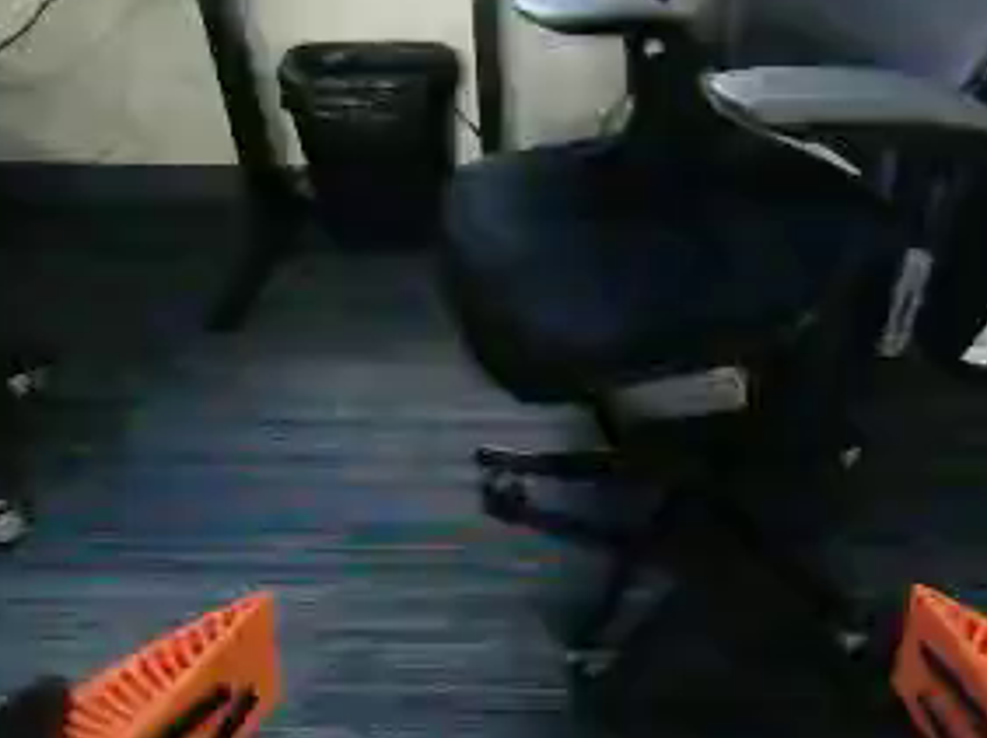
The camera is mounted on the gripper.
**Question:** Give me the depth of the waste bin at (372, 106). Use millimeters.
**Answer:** 1757

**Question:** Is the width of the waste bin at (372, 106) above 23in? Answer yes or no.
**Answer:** No

